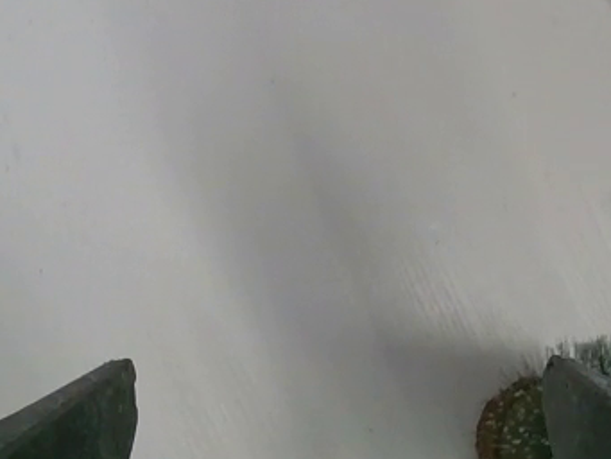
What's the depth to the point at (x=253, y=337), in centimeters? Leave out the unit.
40
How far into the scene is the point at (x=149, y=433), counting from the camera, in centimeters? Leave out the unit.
38
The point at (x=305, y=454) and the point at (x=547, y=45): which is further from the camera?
point at (x=547, y=45)
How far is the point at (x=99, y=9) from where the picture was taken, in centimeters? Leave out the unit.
42
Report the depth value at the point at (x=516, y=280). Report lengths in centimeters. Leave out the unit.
44
